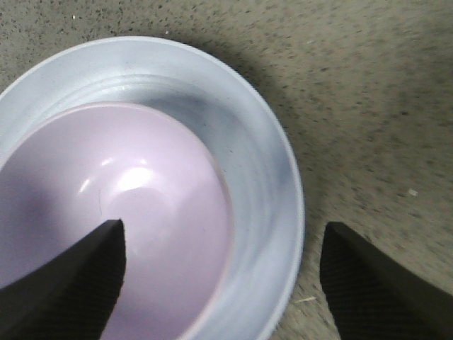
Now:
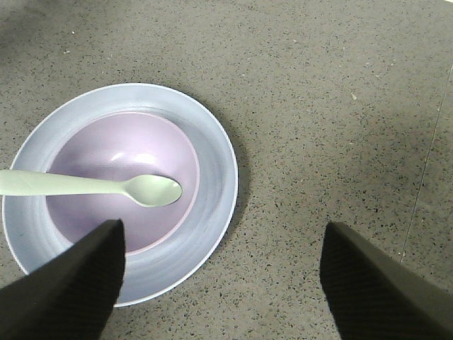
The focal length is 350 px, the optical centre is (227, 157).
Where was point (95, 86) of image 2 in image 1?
[66, 42]
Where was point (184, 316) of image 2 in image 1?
out of view
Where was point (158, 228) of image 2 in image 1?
[174, 300]
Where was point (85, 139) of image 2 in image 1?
[40, 153]
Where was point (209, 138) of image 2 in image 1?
[250, 129]
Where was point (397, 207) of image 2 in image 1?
out of view
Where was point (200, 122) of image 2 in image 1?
[232, 100]
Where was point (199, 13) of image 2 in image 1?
out of view
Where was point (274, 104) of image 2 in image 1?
[361, 49]
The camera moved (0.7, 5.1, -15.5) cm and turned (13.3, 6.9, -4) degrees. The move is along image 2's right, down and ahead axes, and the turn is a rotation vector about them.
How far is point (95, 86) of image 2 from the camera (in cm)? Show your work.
Match in image 1: (66, 42)
Lens distortion: small
Without the rotation = (66, 42) rotated by (-13.3, -6.9, 4) degrees = (28, 110)
Parallax in x = 28 - 95 = -67 px
Pixels from centre = 28 - 227 = -199 px
Depth = (focal length * move right - pixels from centre * move ahead) / parallax = (350 * 0.7 - (-199) * (-15.5)) / (-67) = (245 - 3084.5) / (-67) = -2839.5 / (-67) = 42.4 cm
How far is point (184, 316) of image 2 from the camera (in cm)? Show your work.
Match in image 1: out of view, so can't triangulate
Depth by eye: about 30.1 cm
